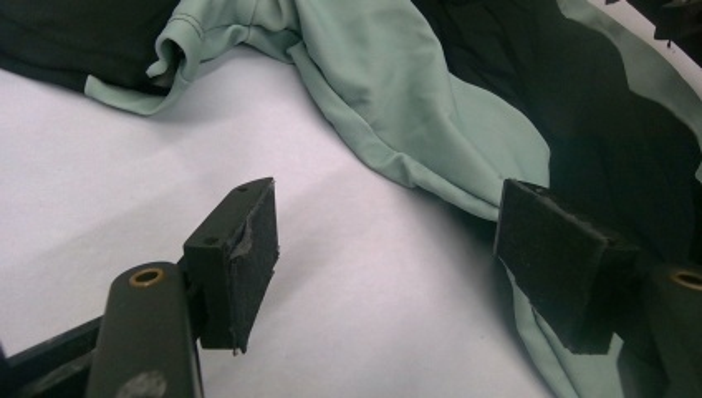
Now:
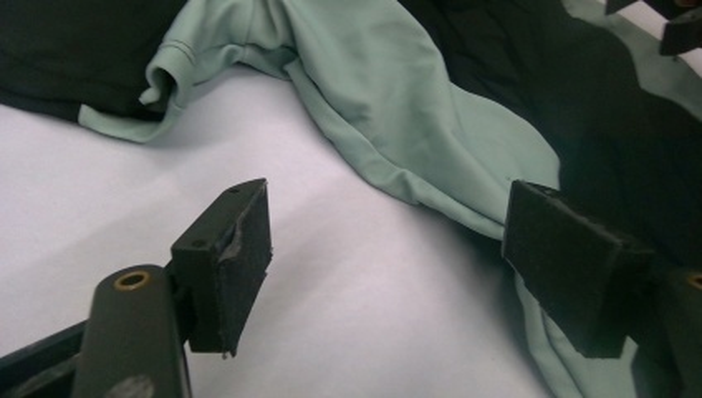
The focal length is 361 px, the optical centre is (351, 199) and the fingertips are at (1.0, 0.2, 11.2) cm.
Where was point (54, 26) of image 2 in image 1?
out of view
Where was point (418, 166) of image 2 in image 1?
[415, 150]
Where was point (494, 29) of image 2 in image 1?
[491, 24]
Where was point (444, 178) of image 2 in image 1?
[440, 162]
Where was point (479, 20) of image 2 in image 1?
[477, 15]
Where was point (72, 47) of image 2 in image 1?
[78, 18]
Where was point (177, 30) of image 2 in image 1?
[187, 4]
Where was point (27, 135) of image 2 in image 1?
[32, 102]
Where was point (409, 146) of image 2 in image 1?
[407, 131]
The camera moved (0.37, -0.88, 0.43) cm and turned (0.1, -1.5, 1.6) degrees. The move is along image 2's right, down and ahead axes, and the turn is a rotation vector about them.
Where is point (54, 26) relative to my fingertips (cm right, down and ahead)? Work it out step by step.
Same point in image 1: out of view, so can't triangulate
Estimated depth ≈ 15.0 cm
Right of the camera = (x - centre x) * depth / focal length = (54 - 351) * 15.0 / 361 = -12.3 cm
Down from the camera = (y - centre y) * depth / focal length = (26 - 199) * 15.0 / 361 = -7.2 cm
From the fingertips = (right, down, depth) - fingertips = (-12.3, -7.2, 15.0) - (1.0, 0.2, 11.2) = (-13.3, -7.4, 3.8) cm
If I closed now, would that point be between the fingertips? no
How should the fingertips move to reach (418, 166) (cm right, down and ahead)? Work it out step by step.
Same point in image 1: (415, 150)
Lens distortion: small
Without the rotation = (415, 150) rotated by (-0.1, 1.5, -1.6) degrees = (423, 148)
Shift in y = 148 - 166 = -18 px
Pixels from centre = 148 - 199 = -51 px
Depth = (focal length * move down - pixels from centre * move ahead) / shift = (361 * (-0.88) - (-51) * 0.43) / (-18) = (-317.68 - (-21.93)) / (-18) = -295.75 / (-18) = 16.4 cm
Right of the camera = (x - centre x) * depth / focal length = (418 - 351) * 16.4 / 361 = 3.0 cm
Down from the camera = (y - centre y) * depth / focal length = (166 - 199) * 16.4 / 361 = -1.5 cm
From the fingertips = (right, down, depth) - fingertips = (3.0, -1.5, 16.4) - (1.0, 0.2, 11.2) = (2.0, -1.7, 5.2) cm
If I closed now, would that point be between the fingertips? no
